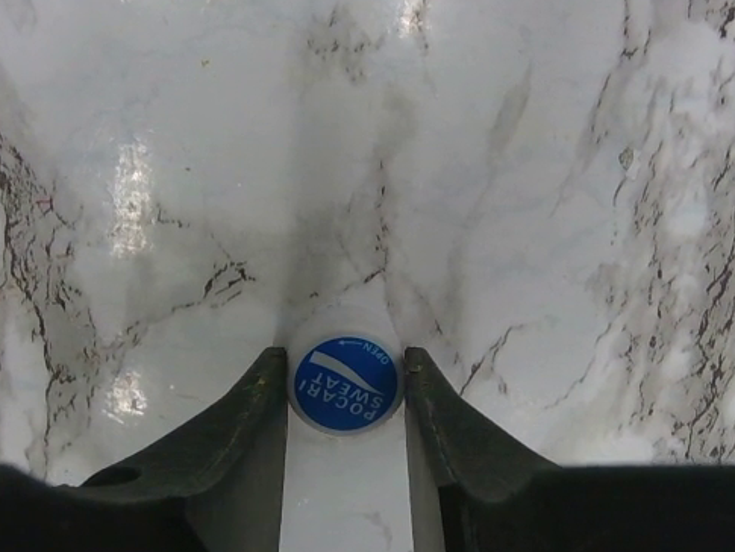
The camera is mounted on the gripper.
**Question:** Depth check: which is nearer the camera, point (111, 69) or point (340, 449)? Answer in a sentence.
**Answer:** For point (111, 69) versus point (340, 449), closer to the camera is point (111, 69).

**Question:** Give an estimate of the distance between point (82, 134) and point (532, 87). Roughly is fine. Answer in a sentence.
**Answer:** The actual distance between point (82, 134) and point (532, 87) is close to 102 millimetres.

**Question:** How far is point (393, 82) located from point (449, 156)? Roughly is fine. Answer in a sentence.
**Answer:** Between point (393, 82) and point (449, 156), the distance is 21 millimetres.

**Question:** What is the distance between the camera and point (449, 156)? Roughly is fine. Answer in a sentence.
**Answer:** From the viewpoint of this photo, point (449, 156) is 141 millimetres away.

**Question:** Give the depth of point (319, 351) relative to the camera. Roughly is fine. Answer in a sentence.
**Answer:** Point (319, 351) is at a depth of 136 millimetres.

**Question:** Need depth of point (393, 82) from the camera. Roughly is fine. Answer in a sentence.
**Answer:** In camera coordinates, point (393, 82) has a depth of 135 millimetres.

**Question:** Need depth of point (532, 87) from the camera. Roughly is fine. Answer in a sentence.
**Answer:** The depth at point (532, 87) is 137 millimetres.

